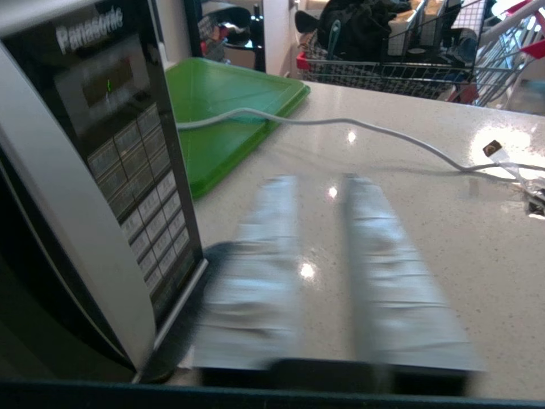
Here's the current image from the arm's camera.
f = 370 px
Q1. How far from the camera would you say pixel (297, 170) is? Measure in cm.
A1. 57.4 cm

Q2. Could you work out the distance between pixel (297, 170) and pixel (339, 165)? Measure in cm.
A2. 6.8 cm

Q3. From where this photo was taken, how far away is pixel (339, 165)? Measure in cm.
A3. 58.3 cm

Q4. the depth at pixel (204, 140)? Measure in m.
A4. 0.612 m

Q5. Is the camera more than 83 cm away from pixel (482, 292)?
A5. no

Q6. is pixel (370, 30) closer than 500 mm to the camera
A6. no

